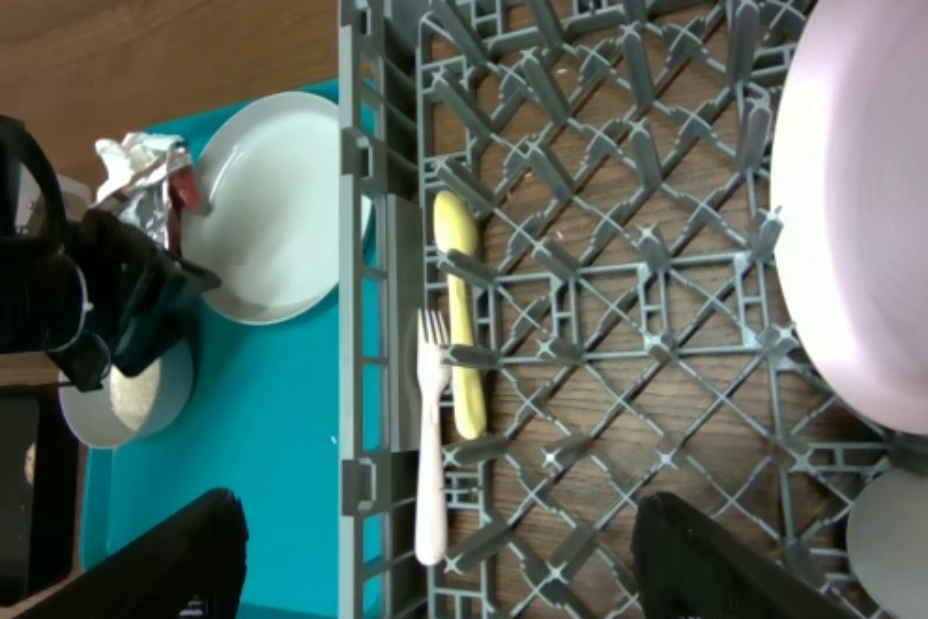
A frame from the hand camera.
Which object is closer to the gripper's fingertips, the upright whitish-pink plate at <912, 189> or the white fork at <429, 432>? The upright whitish-pink plate
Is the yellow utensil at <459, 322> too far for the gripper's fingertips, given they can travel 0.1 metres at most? Yes
